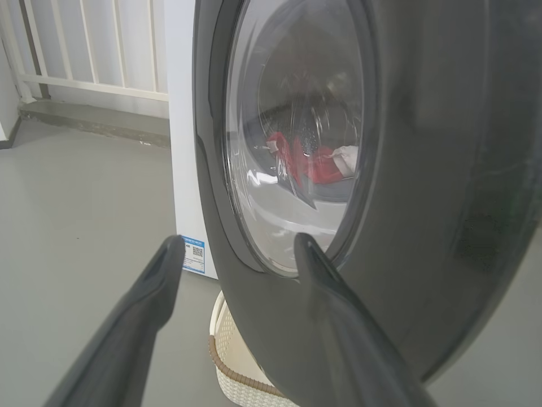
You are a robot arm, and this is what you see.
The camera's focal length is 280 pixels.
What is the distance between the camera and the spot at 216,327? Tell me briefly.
About 458 mm from the camera.

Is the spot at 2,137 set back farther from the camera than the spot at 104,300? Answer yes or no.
yes

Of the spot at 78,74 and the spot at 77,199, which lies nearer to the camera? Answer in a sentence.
That would be the spot at 77,199.

